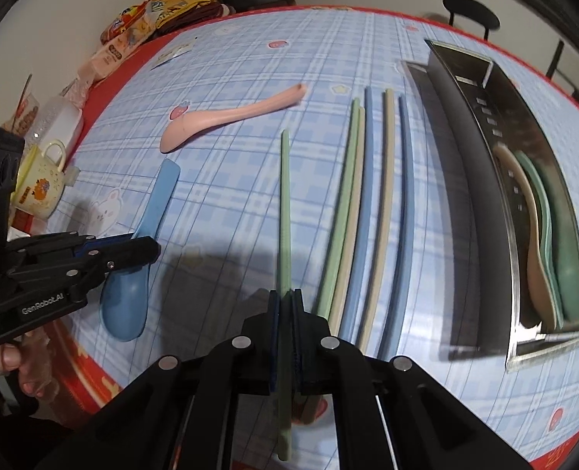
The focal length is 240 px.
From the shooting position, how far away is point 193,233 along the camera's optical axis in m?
0.158

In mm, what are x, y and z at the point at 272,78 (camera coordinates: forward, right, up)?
(209, -17, 165)

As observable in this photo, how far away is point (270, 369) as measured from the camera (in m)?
0.069

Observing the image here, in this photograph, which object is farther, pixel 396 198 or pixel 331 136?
pixel 331 136

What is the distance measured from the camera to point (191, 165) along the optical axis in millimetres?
182

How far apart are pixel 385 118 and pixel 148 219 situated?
0.202 m

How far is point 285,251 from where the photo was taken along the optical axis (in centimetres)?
13.9

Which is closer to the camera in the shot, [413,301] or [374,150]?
[413,301]

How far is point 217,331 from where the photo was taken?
13.1 centimetres

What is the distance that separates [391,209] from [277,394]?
0.130 m

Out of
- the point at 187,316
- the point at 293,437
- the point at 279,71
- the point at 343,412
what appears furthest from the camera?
the point at 279,71

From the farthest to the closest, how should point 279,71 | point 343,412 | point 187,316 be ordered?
point 279,71 → point 187,316 → point 343,412

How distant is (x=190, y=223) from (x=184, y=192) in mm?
29

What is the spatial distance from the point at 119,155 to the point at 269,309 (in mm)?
259

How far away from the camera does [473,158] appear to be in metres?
0.120

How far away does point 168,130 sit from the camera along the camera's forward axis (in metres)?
0.185

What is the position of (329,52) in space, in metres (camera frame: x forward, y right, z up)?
(0.216, 0.048, 0.215)

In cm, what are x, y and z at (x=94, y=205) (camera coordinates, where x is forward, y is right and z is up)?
(19.6, -21.7, 3.3)

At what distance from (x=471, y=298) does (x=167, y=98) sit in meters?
0.365

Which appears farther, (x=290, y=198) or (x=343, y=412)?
(x=290, y=198)

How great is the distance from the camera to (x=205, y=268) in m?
0.147

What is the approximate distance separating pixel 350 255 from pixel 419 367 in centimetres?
7.8

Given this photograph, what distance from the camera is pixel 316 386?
66mm
